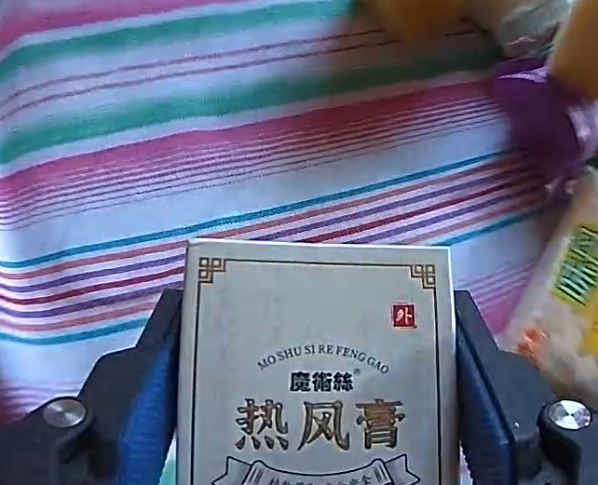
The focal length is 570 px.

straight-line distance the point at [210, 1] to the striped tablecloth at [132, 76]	5.8cm
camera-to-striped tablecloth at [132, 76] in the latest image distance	22.8cm
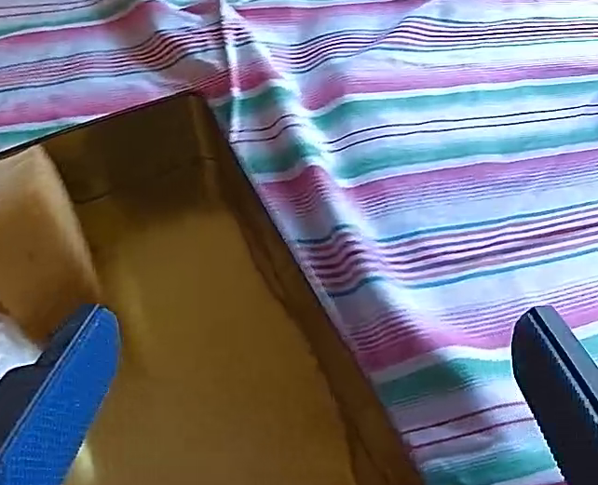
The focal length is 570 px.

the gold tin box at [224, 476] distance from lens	22.6cm
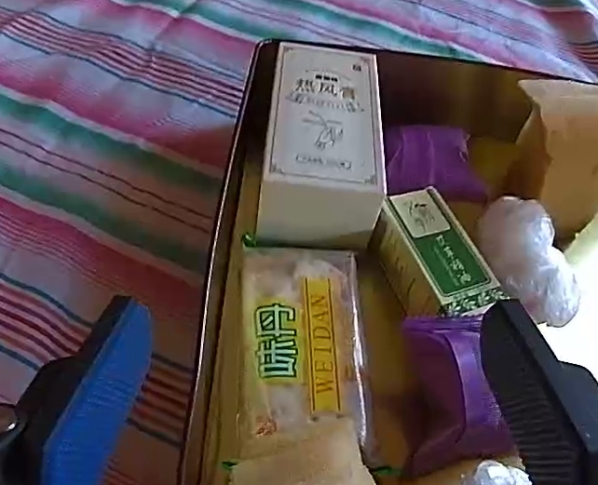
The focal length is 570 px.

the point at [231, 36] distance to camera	36.3cm
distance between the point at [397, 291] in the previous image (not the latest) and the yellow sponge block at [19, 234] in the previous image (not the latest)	16.6cm
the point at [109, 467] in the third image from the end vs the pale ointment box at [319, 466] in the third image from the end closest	The point at [109, 467] in the third image from the end
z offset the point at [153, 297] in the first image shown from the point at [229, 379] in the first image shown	9.0cm
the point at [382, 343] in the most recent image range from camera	24.9cm
